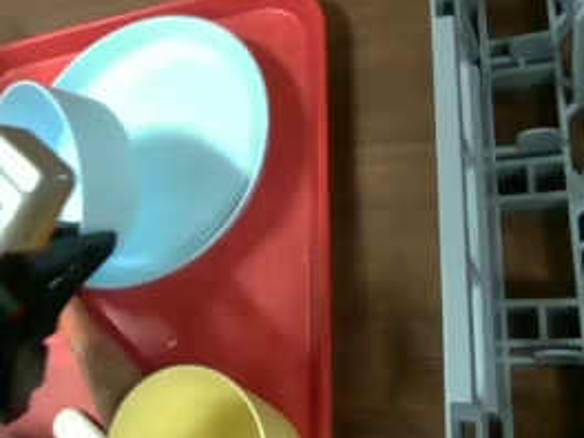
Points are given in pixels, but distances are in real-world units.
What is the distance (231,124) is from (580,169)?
0.656 feet

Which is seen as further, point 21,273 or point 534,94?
point 534,94

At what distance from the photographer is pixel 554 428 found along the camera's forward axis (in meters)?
0.332

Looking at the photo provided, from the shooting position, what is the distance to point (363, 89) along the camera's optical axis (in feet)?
1.400

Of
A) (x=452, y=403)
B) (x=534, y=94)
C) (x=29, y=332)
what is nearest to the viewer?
(x=452, y=403)

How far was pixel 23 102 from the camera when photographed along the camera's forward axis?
379 millimetres

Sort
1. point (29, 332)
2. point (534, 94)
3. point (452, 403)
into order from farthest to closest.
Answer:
1. point (534, 94)
2. point (29, 332)
3. point (452, 403)

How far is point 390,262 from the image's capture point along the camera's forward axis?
387mm

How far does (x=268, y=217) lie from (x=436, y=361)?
12.4cm

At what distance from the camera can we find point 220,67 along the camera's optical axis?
45.6 centimetres

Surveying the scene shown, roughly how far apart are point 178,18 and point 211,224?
145mm

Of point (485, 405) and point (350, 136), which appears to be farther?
point (350, 136)

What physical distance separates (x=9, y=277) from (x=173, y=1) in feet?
0.890

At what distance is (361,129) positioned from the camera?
418 millimetres

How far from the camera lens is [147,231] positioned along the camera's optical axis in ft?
1.445

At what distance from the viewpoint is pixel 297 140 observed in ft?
1.402

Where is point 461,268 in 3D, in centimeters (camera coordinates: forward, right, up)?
(27.3, 6.2, -1.8)

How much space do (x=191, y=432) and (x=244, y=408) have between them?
0.029 m

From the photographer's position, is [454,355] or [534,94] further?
[534,94]

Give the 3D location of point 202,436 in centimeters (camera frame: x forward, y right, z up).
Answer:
(36.2, -4.6, -10.9)

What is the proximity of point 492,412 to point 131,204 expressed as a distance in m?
0.221

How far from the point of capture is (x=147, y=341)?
421mm

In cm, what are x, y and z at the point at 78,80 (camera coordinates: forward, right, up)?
(48.9, -14.9, 9.7)
